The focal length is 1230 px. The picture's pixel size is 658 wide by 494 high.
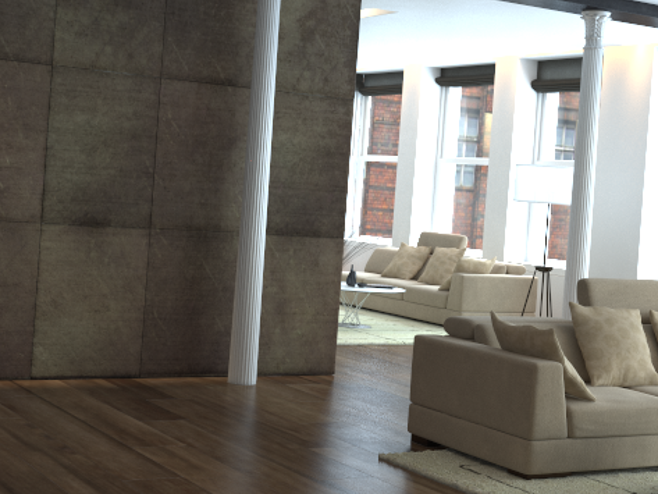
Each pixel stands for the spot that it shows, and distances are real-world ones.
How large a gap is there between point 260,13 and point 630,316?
313 centimetres

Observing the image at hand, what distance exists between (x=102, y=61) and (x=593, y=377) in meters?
3.64

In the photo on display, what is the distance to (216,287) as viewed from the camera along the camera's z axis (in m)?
8.46

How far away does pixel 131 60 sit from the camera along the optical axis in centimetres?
800

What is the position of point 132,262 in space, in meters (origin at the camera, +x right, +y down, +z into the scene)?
(-1.30, 0.10, 8.12)

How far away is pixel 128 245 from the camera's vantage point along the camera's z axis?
319 inches

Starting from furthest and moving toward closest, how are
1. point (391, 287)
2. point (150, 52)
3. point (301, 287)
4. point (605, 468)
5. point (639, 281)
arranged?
point (391, 287)
point (301, 287)
point (150, 52)
point (639, 281)
point (605, 468)

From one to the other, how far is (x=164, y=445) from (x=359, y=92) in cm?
1160

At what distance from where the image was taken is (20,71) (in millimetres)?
7612

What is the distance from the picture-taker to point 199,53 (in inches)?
325

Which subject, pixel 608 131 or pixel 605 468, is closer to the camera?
pixel 605 468

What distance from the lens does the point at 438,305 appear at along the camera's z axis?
12.8m

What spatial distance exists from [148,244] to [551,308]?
5286mm

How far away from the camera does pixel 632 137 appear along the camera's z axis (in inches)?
496

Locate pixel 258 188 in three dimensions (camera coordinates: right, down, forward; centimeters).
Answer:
(-48, -39, 823)

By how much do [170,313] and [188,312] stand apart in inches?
5.3

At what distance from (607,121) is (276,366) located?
5687 millimetres

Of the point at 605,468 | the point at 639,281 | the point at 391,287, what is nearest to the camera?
the point at 605,468

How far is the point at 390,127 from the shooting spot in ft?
55.3

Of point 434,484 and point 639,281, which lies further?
point 639,281

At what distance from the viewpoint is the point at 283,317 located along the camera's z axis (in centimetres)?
876

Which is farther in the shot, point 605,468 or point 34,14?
point 34,14

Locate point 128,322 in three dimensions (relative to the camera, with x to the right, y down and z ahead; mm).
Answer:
(-1326, 496, 8136)
